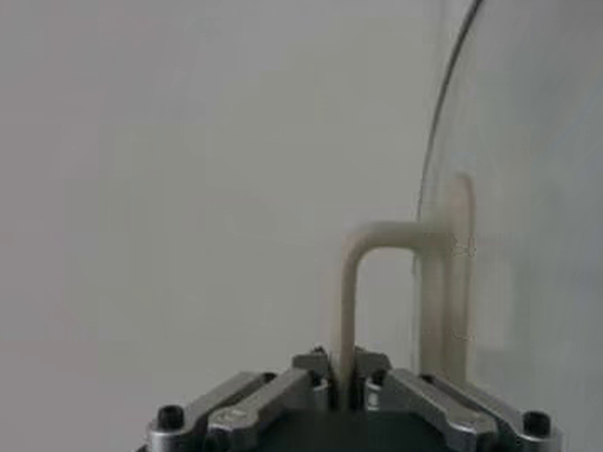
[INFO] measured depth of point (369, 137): 23.1 in
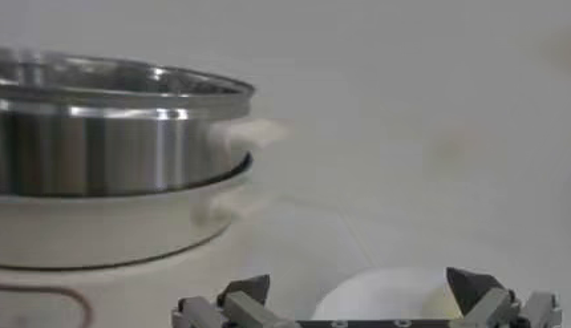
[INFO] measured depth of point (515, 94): 24.9 in
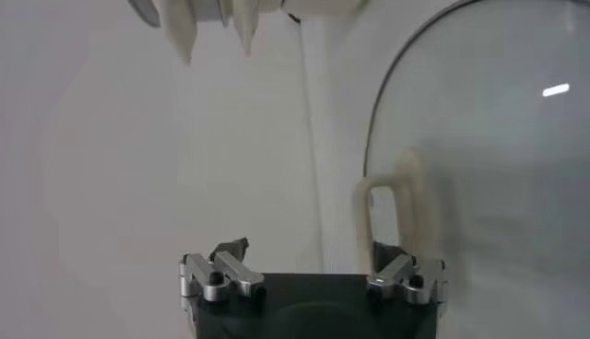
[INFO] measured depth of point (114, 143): 22.0 in
